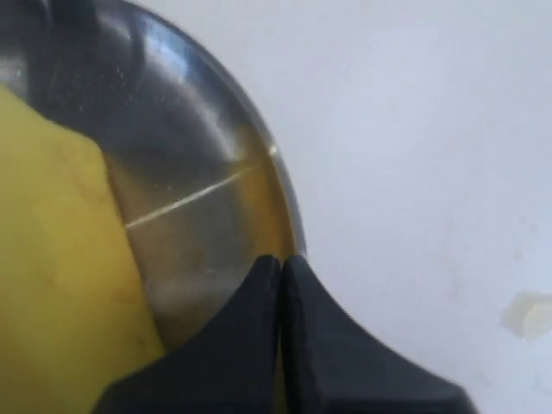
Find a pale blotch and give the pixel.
527,313
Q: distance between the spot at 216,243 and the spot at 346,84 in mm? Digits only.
83
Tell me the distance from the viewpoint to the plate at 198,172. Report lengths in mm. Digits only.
164
